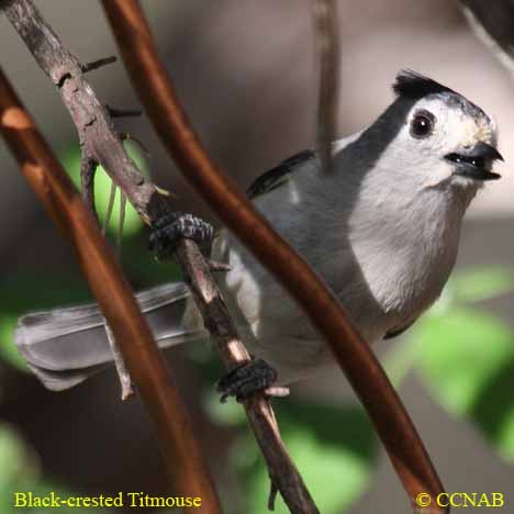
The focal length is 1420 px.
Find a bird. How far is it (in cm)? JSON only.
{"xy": [331, 231], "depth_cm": 36.1}
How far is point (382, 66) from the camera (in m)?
0.494
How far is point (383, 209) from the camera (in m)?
0.361
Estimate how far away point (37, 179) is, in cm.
19.8
